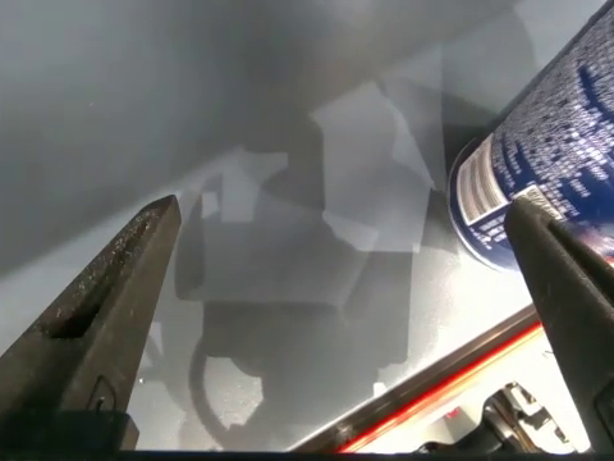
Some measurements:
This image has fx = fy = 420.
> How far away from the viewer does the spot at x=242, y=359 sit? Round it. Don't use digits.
Sixteen centimetres
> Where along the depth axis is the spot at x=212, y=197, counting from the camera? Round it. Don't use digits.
Seventeen centimetres
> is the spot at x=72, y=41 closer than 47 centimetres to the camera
Yes
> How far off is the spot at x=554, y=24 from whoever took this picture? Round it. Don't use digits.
Nineteen centimetres
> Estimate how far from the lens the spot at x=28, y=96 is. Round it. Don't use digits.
Nineteen centimetres
